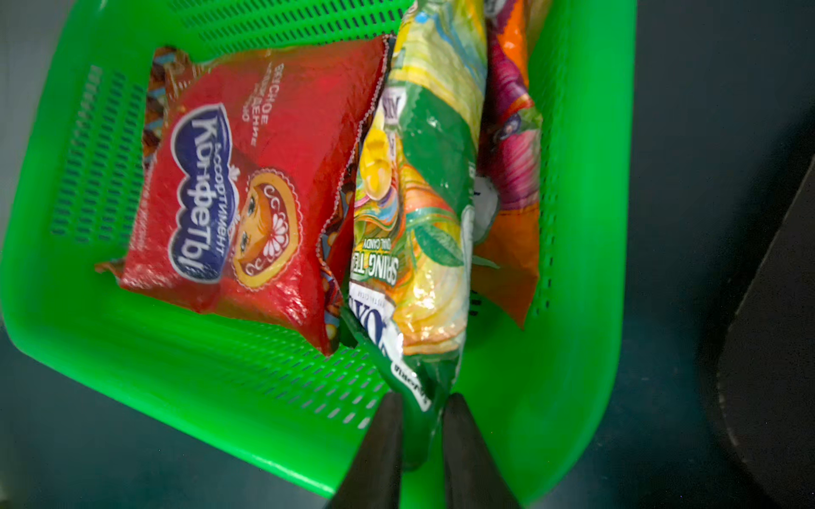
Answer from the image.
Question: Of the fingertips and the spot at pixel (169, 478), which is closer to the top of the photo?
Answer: the fingertips

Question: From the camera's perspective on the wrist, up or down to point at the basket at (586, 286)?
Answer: up

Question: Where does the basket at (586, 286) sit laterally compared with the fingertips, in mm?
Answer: 57 mm right

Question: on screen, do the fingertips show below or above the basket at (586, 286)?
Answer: below

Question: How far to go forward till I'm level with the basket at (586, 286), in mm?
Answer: 16 mm

